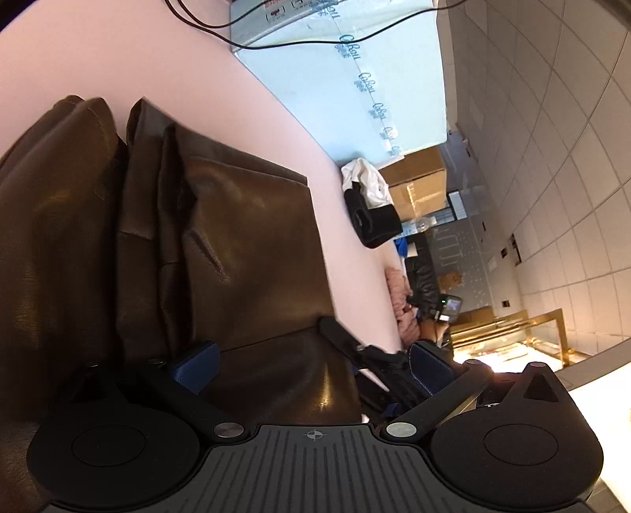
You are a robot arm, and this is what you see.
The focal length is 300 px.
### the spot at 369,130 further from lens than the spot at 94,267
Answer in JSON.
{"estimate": true}

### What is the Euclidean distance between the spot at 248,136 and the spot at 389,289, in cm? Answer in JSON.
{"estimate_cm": 62.8}

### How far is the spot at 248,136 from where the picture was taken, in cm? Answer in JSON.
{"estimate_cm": 29.4}

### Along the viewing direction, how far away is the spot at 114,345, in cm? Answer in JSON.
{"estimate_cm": 10.6}

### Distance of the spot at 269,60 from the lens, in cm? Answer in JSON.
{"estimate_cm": 32.2}

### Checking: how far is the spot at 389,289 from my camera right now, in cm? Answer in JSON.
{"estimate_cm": 82.1}

